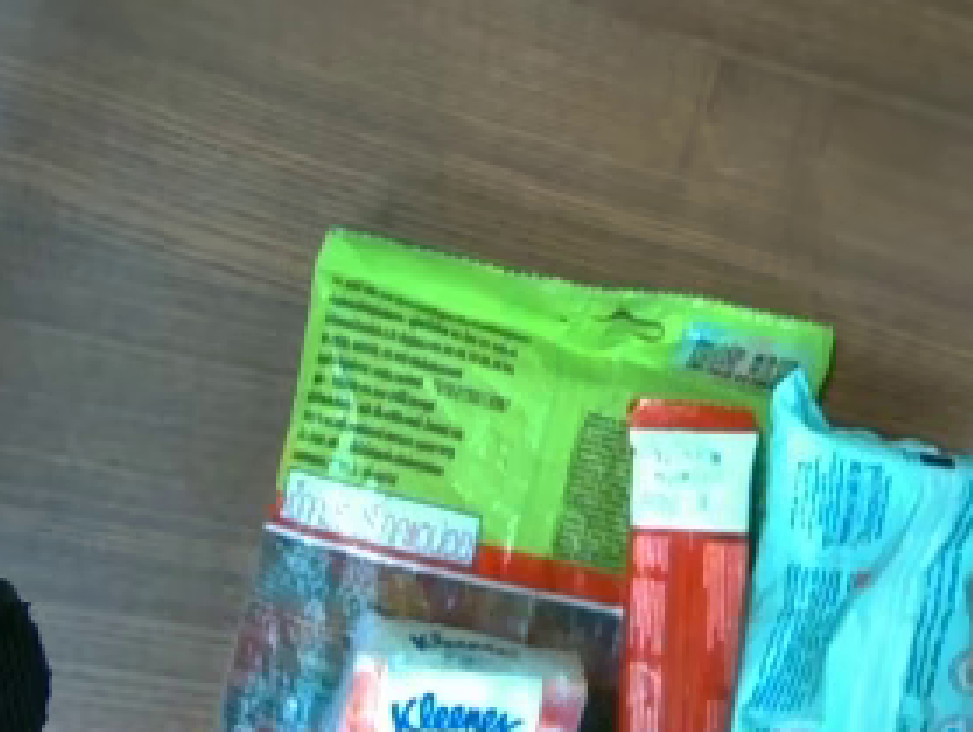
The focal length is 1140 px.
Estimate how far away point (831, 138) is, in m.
0.336
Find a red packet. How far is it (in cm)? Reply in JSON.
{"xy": [694, 443], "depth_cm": 28.9}
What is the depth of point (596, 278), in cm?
31.7
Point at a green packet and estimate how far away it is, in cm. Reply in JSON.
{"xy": [477, 362], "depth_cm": 28.6}
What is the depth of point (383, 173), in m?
0.306
